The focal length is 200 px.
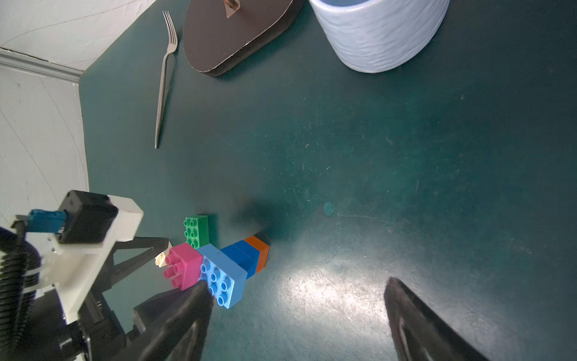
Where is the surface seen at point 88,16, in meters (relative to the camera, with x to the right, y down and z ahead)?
(-0.431, -0.315, 0.424)

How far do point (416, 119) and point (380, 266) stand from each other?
0.138 m

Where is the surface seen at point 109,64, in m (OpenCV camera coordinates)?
(-0.473, -0.272, 0.520)

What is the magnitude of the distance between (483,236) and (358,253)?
0.103 m

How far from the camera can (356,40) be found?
160mm

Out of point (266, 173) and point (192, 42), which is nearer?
point (266, 173)

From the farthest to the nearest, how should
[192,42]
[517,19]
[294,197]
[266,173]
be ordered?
[192,42]
[266,173]
[294,197]
[517,19]

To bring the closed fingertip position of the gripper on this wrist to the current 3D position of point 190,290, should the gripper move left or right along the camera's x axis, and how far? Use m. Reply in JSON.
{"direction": "left", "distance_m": 0.047}

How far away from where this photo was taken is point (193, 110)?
1.164ft

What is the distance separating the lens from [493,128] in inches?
6.33

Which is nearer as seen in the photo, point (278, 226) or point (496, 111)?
point (496, 111)

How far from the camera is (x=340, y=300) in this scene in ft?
0.745

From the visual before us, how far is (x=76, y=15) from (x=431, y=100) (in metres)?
0.670

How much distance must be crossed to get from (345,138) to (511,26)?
0.146 m

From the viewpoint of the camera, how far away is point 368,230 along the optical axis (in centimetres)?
21.0

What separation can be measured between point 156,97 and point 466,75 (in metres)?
0.496

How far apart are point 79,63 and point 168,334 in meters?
0.832

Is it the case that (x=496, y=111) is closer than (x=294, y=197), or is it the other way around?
(x=496, y=111)

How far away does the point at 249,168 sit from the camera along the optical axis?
0.291 m

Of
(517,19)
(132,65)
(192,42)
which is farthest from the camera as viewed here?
(132,65)

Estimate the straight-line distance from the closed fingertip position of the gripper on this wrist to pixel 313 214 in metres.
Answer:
0.149

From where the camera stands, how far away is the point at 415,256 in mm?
190

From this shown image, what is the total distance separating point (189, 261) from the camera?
21.1 cm

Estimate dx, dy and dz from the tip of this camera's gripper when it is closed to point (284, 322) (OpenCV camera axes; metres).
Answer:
(-0.011, 0.127, 0.171)

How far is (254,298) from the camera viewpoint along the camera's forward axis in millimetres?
291

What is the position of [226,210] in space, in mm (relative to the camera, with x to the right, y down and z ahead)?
(-104, 49, 318)

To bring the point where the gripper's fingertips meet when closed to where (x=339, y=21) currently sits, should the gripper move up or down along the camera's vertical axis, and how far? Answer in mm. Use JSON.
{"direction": "up", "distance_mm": 151}
